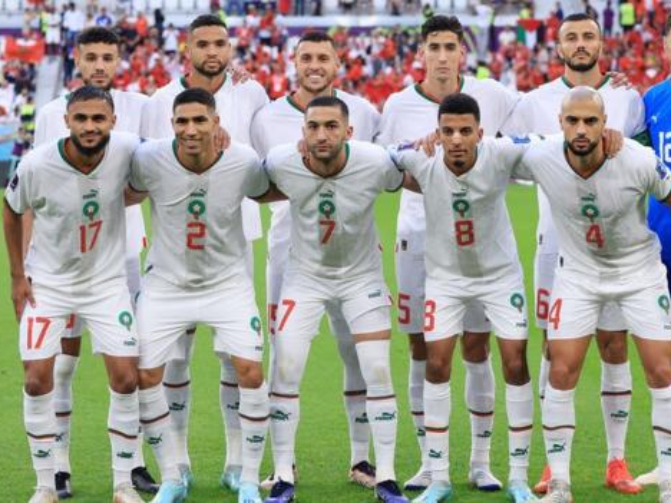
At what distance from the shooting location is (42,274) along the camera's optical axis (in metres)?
7.61

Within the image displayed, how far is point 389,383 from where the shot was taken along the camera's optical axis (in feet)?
25.4

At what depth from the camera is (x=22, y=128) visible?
3477 centimetres

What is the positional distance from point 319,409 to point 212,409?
2.63 feet

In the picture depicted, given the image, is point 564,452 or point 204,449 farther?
point 204,449

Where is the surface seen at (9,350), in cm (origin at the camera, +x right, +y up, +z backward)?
(-309, -94, -1278)

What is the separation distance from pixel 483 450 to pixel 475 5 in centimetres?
3700

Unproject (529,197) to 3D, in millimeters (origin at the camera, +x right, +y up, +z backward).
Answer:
(4455, 1250, -30650)

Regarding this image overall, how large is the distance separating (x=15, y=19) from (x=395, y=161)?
126 ft

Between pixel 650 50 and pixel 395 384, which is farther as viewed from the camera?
pixel 650 50

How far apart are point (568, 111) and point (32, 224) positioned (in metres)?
3.18

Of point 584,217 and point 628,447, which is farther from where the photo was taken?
point 628,447

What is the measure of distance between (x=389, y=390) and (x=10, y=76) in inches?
1353

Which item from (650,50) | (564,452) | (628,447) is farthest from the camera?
(650,50)

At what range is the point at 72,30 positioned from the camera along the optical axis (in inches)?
1643

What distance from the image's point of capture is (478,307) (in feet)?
25.9

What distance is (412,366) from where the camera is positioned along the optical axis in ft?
27.4

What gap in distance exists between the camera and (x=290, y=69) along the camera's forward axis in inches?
1615

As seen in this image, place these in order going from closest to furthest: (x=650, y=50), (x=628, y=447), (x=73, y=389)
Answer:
(x=628, y=447), (x=73, y=389), (x=650, y=50)

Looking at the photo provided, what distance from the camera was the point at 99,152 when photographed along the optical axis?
753 cm

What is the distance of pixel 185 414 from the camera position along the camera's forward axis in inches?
323

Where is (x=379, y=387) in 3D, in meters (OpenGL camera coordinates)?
(0.25, -0.78, -7.70)

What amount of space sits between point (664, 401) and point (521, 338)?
872 millimetres
